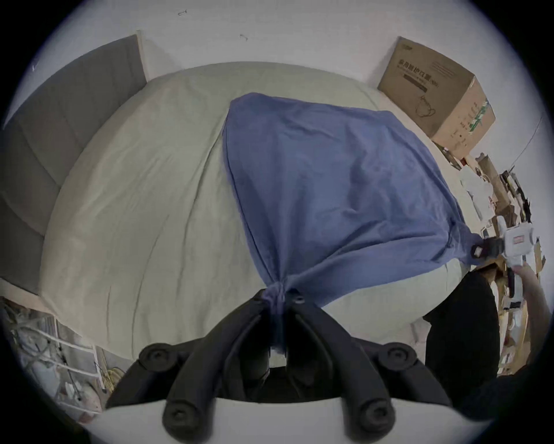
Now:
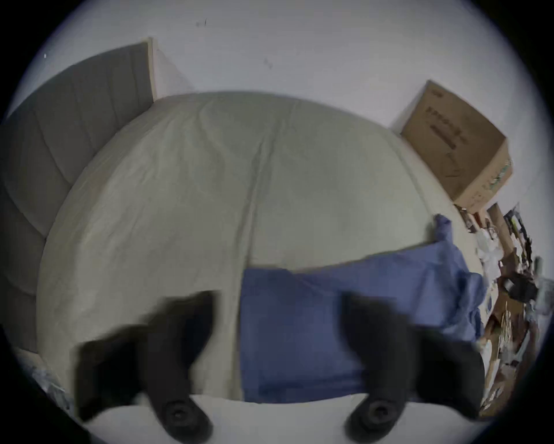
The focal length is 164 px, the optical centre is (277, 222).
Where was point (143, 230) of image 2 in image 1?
[150, 137]
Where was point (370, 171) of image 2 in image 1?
[329, 99]
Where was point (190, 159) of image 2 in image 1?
[184, 102]
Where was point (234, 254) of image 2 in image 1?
[212, 133]
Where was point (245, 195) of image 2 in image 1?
[223, 110]
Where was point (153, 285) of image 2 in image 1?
[154, 158]
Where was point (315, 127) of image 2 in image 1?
[284, 77]
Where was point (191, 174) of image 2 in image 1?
[185, 108]
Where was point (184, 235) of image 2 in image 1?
[179, 132]
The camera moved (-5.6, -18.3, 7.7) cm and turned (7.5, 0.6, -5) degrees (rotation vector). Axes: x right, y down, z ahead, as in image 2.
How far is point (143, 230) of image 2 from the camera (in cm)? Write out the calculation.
Same point in image 1: (150, 137)
Lens distortion: too large to triangulate
Estimated depth ≈ 19.7 cm
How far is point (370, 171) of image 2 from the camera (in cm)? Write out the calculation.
Same point in image 1: (329, 99)
Lens distortion: too large to triangulate
Estimated depth ≈ 38.4 cm
